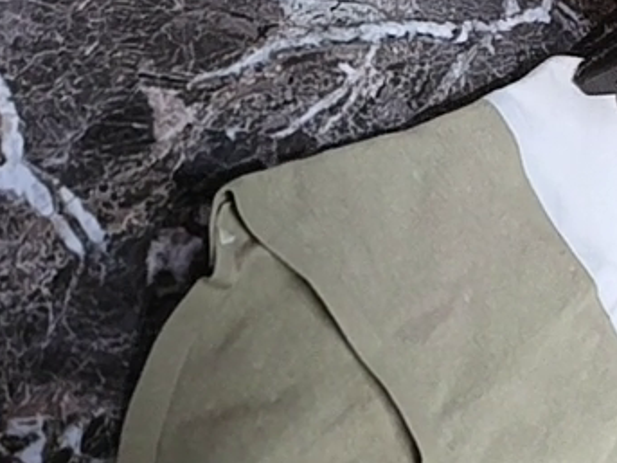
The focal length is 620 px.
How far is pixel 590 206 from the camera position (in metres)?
0.208

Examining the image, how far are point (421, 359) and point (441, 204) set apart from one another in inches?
1.77

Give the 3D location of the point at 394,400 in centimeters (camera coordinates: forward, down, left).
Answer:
(15.9, 4.4, -2.3)

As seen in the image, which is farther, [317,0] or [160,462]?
[317,0]

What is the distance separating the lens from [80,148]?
0.449 ft

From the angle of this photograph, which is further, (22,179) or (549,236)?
(549,236)

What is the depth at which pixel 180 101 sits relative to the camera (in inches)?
5.89

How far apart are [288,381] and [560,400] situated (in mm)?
98

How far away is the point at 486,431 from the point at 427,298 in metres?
0.044

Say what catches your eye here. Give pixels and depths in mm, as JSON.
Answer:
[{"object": "cloth", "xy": [405, 404], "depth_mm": 160}]

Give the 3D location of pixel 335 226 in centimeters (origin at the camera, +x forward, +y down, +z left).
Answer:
(16.1, -0.1, -0.7)

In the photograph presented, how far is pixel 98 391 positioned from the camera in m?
0.128

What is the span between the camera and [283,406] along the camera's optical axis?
14.6cm

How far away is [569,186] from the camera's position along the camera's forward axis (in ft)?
0.671

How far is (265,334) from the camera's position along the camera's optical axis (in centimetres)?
14.8

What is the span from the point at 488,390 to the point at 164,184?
10.9cm

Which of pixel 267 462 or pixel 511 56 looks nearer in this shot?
pixel 267 462

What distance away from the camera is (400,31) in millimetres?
184
